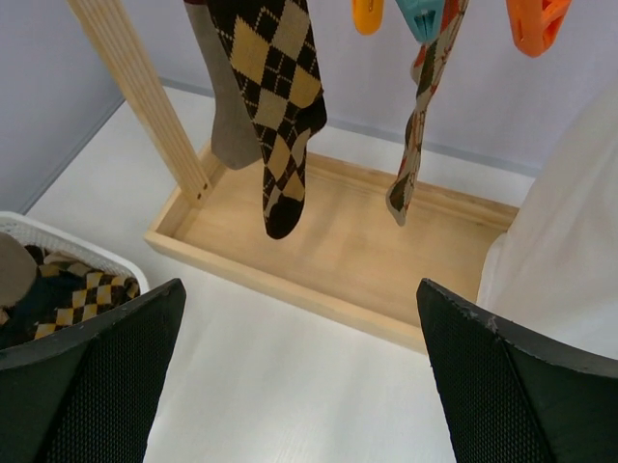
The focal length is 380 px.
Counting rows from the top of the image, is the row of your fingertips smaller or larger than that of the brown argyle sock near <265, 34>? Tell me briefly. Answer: The row number is larger for the fingertips.
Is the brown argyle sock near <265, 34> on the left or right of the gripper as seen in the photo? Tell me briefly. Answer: Going by the photo, left.
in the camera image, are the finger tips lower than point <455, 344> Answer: No.
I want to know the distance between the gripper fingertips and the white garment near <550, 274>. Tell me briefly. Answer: I estimate 34.7 cm.
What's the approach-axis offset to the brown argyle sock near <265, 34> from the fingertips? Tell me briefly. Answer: Close to 18.9 cm.
